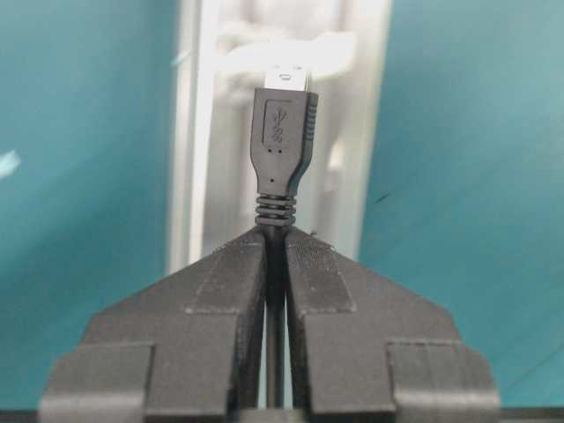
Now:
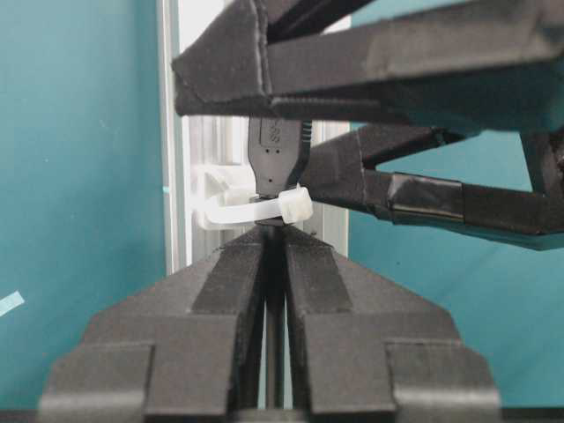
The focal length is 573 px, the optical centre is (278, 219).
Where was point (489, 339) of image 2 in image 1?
[492, 265]
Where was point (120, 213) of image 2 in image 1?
[125, 82]
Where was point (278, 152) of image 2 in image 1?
moved
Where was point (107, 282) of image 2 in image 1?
[108, 157]
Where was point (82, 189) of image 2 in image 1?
[86, 49]
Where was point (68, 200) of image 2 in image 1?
[70, 60]
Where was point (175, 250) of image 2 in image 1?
[183, 128]
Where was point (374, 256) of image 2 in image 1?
[387, 164]
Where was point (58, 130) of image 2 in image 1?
out of view
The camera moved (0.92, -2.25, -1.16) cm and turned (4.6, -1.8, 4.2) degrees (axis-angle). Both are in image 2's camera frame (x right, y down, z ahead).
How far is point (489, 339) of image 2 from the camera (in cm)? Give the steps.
In image 1: (492, 265)
Lens distortion: small
With the camera's turn undone = (492, 265) rotated by (-4.6, 1.8, -4.2) degrees = (519, 296)
Disparity in y = 296 - 339 = -43 px
Pixels from centre = 296 - 219 = 77 px
Depth = (focal length * move down - pixels from centre * move ahead) / disparity = (573 * (-2.25) - 77 * (-1.16)) / (-43) = (-1289.25 - (-89.32)) / (-43) = -1199.93 / (-43) = 27.9 cm
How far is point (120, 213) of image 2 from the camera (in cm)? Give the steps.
In image 1: (125, 82)
Lens distortion: small
With the camera's turn undone = (125, 82) rotated by (-4.6, 1.8, -4.2) degrees = (139, 141)
Disparity in y = 141 - 213 = -72 px
Pixels from centre = 141 - 219 = -78 px
Depth = (focal length * move down - pixels from centre * move ahead) / disparity = (573 * (-2.25) - (-78) * (-1.16)) / (-72) = (-1289.25 - 90.48) / (-72) = -1379.73 / (-72) = 19.2 cm
